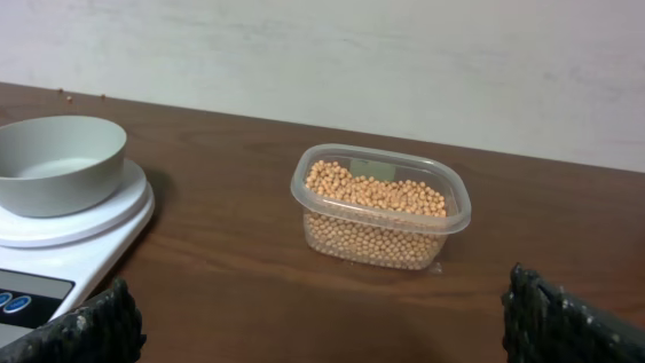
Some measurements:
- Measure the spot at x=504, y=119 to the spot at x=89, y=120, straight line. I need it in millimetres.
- The 3D distance between the spot at x=504, y=119 and the spot at x=89, y=120 comes to 569 millimetres.
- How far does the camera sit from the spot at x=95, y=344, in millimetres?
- The estimated depth of the spot at x=95, y=344 from the camera is 79 millimetres.
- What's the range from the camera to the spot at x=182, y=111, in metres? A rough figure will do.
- The distance from the camera to the spot at x=182, y=111 is 0.61 metres.
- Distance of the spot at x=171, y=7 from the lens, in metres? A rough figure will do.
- The spot at x=171, y=7 lies at roughly 0.55 metres from the camera.
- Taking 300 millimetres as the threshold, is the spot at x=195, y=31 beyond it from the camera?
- yes
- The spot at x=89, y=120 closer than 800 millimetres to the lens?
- yes
